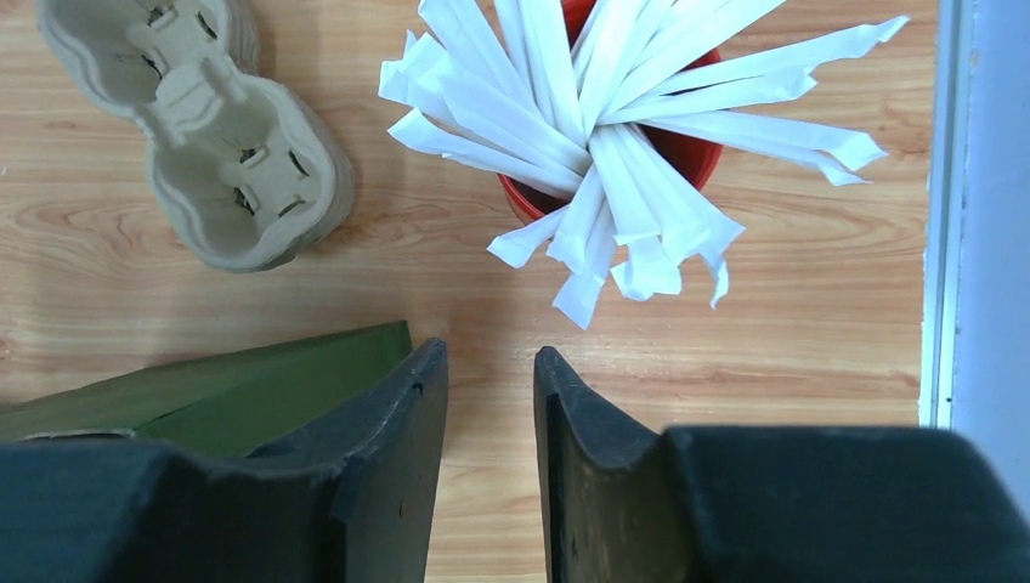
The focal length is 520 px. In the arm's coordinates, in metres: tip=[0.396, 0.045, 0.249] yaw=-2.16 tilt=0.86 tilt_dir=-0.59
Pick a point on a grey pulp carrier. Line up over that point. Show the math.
Grey pulp carrier: pixel (207, 132)
Going straight down, the gripper lands at: (509, 306)
Gap right in the image ≈ -0.182 m
Gap up in the image ≈ 0.112 m
Image right, in the arm's axes = (cos(yaw), sin(yaw)) = (cos(-2.16), sin(-2.16)) = (-0.556, -0.831)
Image up, in the arm's axes = (-sin(yaw), cos(yaw)) = (0.831, -0.556)
Move = gap right * image right + gap up * image up = -0.182 * (-0.556, -0.831) + 0.112 * (0.831, -0.556) = (0.194, 0.089) m
New position = tip + move = (0.396, 0.045) + (0.194, 0.089) = (0.590, 0.134) m
Distance to move = sqrt(0.194^2 + 0.089^2) = 0.213 m
Lined up to begin with (within 0.02 m)? 0.213 >= 0.02, so no
